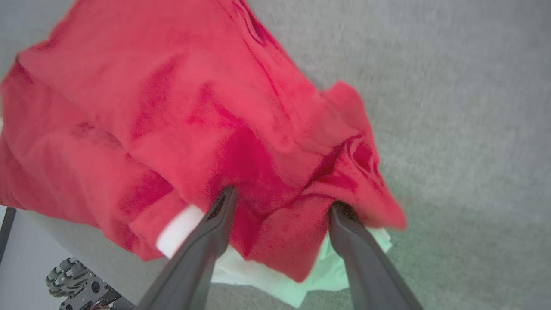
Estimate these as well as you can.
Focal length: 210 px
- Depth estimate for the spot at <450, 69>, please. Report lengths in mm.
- 112 millimeters
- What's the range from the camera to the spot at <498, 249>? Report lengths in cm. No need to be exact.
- 10 centimeters
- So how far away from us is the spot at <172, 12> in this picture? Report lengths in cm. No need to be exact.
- 15 centimeters
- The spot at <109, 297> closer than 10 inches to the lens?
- no
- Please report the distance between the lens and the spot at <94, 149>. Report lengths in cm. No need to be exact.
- 14 centimeters
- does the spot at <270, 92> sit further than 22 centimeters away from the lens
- no
